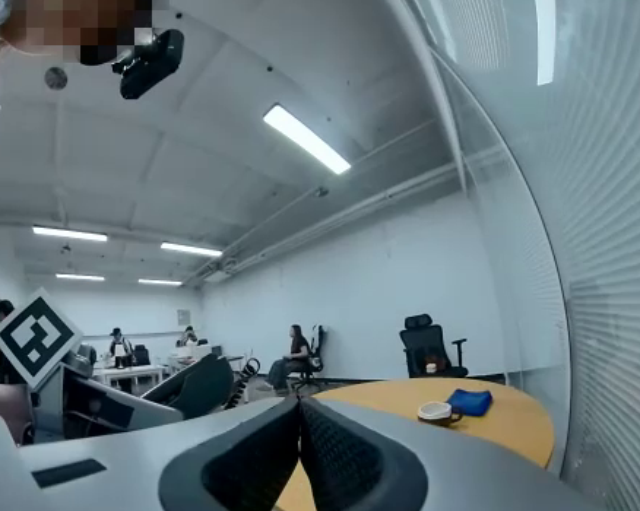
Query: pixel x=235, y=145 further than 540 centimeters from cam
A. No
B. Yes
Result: A
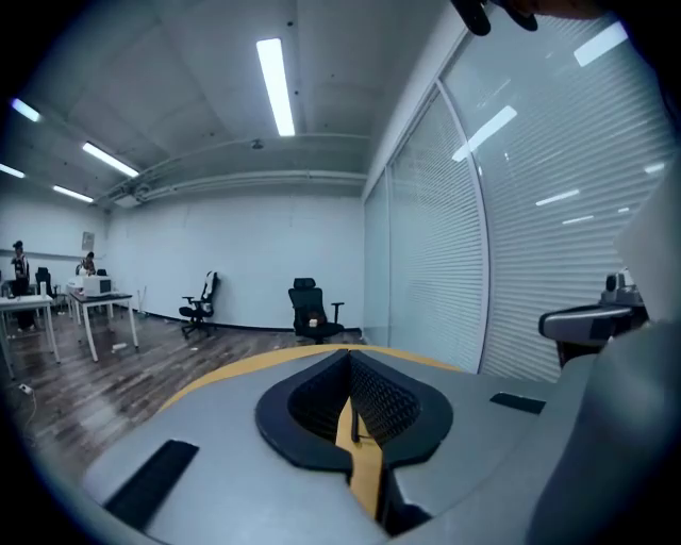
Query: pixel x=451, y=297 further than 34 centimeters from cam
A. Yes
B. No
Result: A
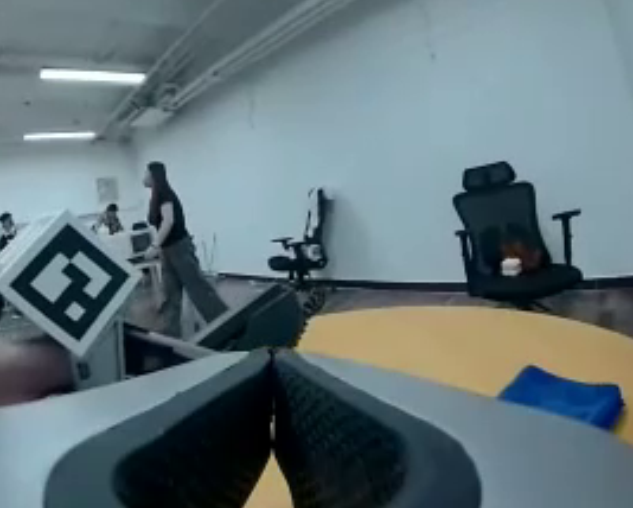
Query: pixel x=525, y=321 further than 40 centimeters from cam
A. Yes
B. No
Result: A
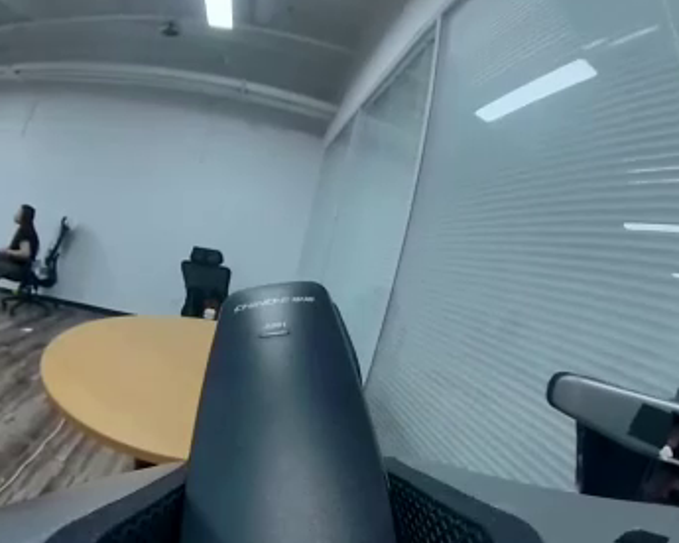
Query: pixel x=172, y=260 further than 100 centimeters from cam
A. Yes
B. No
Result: A
